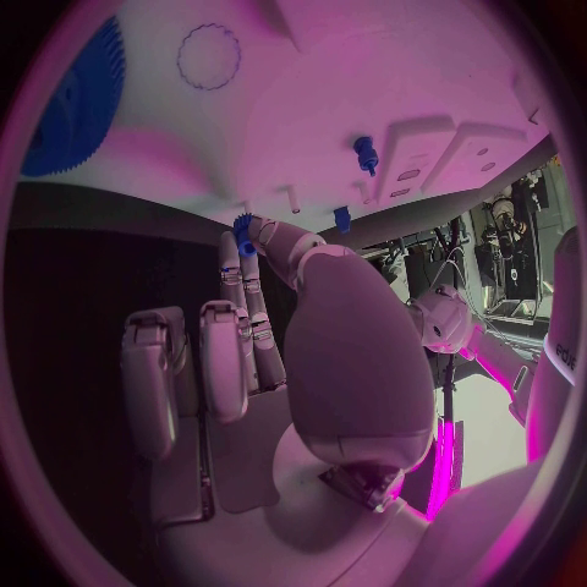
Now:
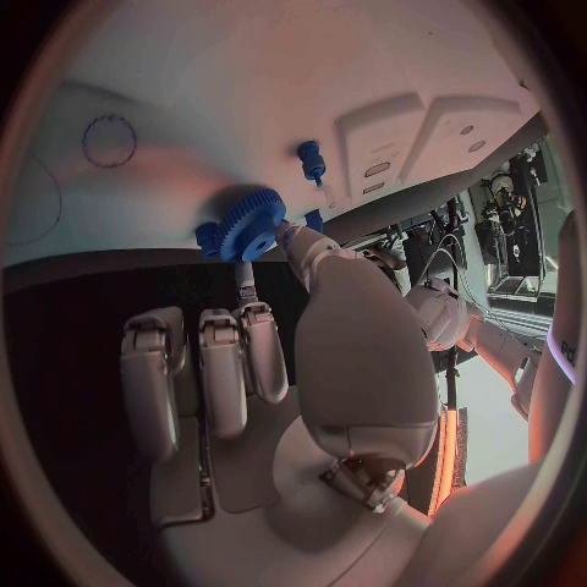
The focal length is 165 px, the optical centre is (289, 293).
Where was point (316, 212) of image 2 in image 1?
[344, 209]
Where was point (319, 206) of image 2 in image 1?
[351, 202]
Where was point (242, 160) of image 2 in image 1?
[312, 136]
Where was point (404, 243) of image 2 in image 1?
[405, 259]
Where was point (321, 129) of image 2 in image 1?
[376, 129]
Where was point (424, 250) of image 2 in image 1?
[428, 265]
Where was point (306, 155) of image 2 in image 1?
[362, 149]
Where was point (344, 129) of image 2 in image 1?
[397, 132]
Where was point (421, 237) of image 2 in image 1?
[423, 254]
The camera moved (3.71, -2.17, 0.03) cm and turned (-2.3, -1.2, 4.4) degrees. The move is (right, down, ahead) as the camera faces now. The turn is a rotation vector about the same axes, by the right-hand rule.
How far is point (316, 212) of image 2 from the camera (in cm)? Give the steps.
Same point in image 1: (344, 209)
Lens distortion: too large to triangulate
Estimated depth ≈ 19.0 cm
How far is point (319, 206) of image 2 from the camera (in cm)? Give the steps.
Same point in image 1: (351, 202)
Lens distortion: too large to triangulate
Estimated depth ≈ 18.3 cm
